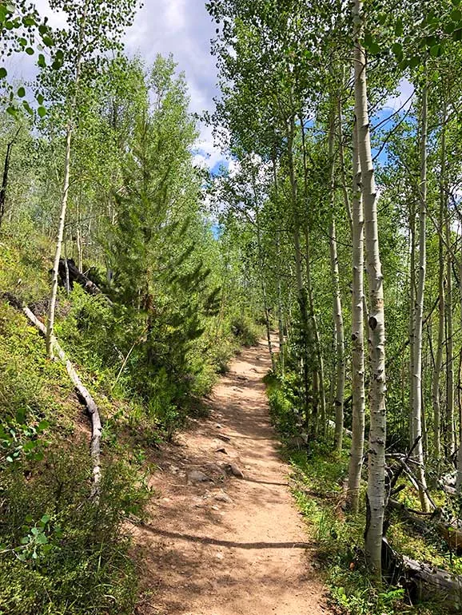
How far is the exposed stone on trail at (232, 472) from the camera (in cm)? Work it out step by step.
Opposite edges: (224, 466), (244, 476)
Real size ~ 41.1 cm
Size in the image = sqrt((244 - 224)**2 + (476 - 466)**2) = 22 px
Focal length ~ 380 px
Depth = focal length * real size / size in the image = 380 * 41.1 / 22 = 709.9 cm
